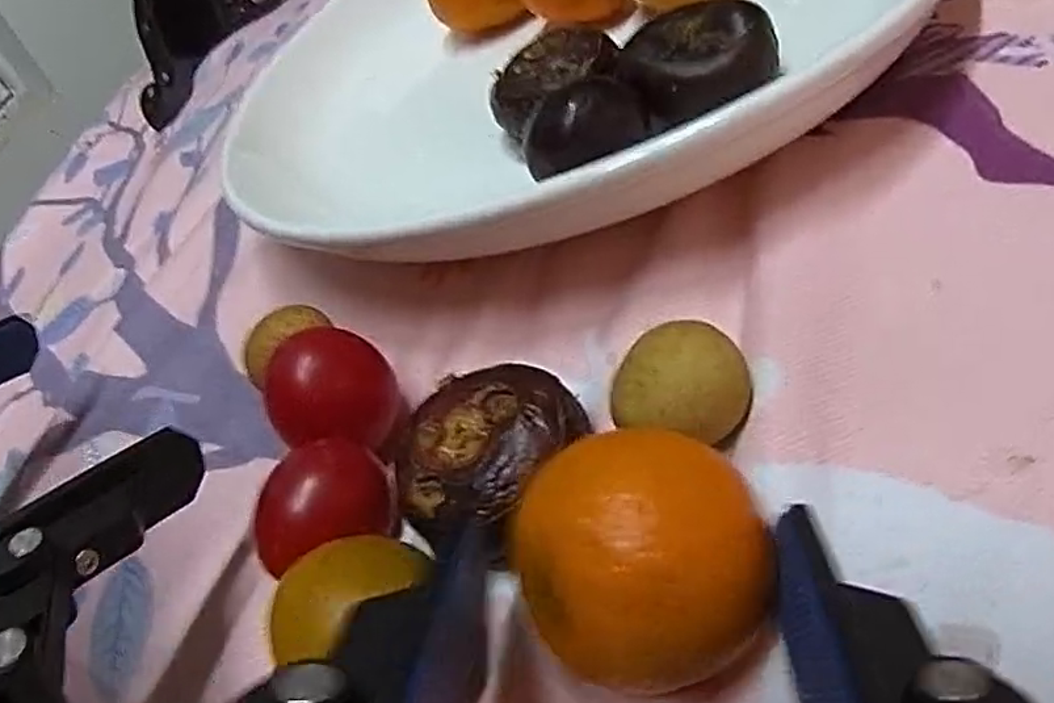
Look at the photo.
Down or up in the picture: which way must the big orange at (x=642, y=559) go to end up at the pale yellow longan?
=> up
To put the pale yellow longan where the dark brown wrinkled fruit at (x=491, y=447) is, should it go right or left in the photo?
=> left
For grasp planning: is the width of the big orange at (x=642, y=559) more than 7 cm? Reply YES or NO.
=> NO
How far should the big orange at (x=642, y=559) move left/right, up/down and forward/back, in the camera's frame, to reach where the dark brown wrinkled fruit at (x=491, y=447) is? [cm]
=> left 2.7 cm, up 0.9 cm and forward 3.8 cm
